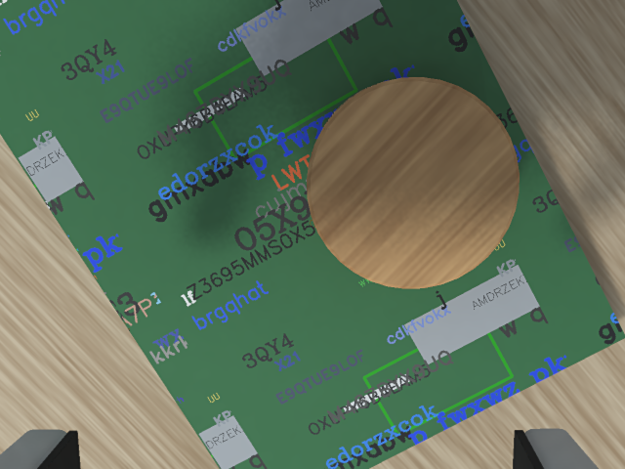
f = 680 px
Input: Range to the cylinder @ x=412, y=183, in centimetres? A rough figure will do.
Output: 16 centimetres
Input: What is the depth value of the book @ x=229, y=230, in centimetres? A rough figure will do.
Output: 20 centimetres
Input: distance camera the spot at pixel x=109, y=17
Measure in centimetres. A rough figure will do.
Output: 19 centimetres
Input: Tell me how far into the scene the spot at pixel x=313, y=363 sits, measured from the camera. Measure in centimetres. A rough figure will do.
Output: 20 centimetres
